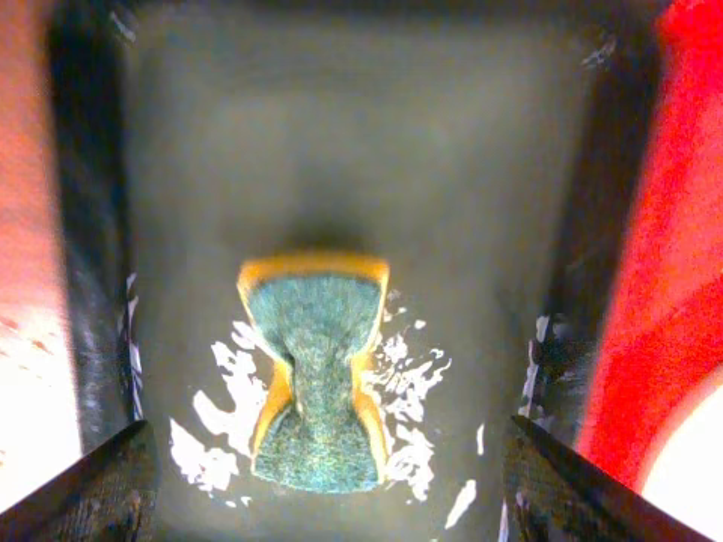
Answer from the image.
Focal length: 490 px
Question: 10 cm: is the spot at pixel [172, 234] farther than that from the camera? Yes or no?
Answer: yes

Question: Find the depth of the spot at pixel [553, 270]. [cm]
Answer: ~19.6 cm

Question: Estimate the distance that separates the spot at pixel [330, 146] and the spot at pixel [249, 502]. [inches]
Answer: ~6.8 in

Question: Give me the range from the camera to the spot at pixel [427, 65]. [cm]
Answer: ~18.0 cm

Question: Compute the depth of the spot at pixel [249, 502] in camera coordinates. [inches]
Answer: ~9.2 in

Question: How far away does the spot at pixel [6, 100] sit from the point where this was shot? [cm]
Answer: ~19.4 cm

